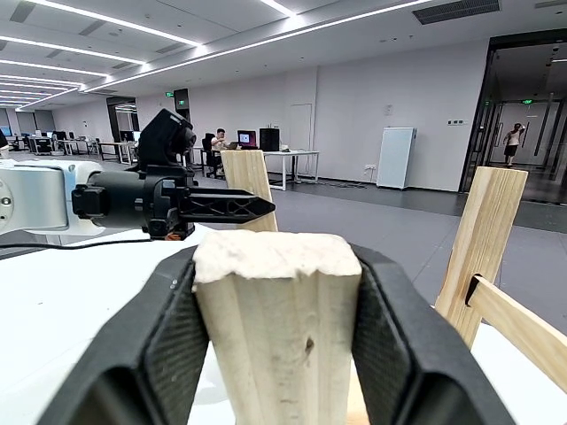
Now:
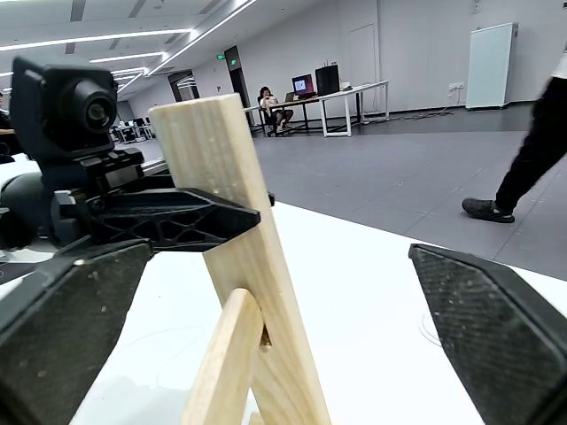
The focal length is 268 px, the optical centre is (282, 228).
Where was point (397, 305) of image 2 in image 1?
hidden
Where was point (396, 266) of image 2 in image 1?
hidden
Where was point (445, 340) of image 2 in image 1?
on the gripper
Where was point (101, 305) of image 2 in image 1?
on the gripper
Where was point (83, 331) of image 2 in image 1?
on the gripper
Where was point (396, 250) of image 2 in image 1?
hidden
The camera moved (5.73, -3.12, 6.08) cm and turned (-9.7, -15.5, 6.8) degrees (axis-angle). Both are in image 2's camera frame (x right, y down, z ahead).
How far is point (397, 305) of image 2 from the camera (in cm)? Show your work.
Same point in image 1: hidden, so can't triangulate
Depth by eye ≈ 31.1 cm
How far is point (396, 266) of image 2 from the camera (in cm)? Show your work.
Same point in image 1: hidden, so can't triangulate
Depth by eye ≈ 36.9 cm
